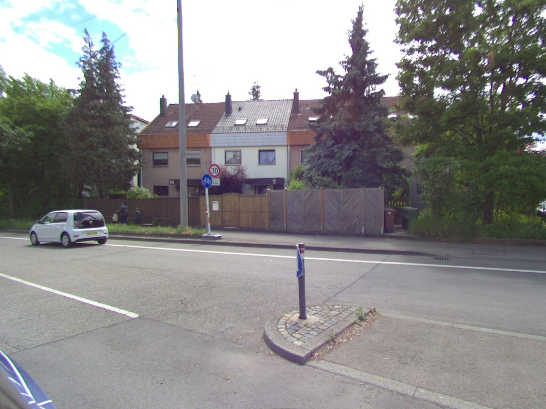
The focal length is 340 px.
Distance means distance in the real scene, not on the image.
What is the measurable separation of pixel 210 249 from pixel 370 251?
18.7ft

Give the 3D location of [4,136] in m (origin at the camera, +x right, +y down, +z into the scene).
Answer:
(-18.26, -4.50, 24.04)

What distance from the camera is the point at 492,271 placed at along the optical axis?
7.48 meters

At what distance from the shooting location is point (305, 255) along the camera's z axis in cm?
1058

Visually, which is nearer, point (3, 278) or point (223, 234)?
point (3, 278)

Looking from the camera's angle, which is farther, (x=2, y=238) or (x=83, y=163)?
(x=83, y=163)

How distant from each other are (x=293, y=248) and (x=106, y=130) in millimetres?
20687

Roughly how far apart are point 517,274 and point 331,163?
9576 mm

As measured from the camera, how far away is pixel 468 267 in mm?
7907

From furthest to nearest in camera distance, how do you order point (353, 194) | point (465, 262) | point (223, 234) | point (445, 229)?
1. point (223, 234)
2. point (353, 194)
3. point (445, 229)
4. point (465, 262)

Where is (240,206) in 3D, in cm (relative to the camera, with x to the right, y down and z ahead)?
(-161, 10, 1724)

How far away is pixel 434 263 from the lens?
866 cm

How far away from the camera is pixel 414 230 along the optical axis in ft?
41.0

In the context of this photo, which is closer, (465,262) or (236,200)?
(465,262)

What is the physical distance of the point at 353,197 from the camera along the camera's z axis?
1385cm

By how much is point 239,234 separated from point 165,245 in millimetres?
3358

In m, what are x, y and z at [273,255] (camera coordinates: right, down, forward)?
(0.03, 1.54, 10.62)

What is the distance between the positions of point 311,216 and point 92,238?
8702 mm

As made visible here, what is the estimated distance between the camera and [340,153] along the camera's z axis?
1503 centimetres

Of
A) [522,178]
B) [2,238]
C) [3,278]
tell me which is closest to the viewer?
[3,278]

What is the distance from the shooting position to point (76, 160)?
24.1 m

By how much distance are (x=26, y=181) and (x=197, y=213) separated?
62.4 feet

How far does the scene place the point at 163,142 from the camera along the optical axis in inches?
1095
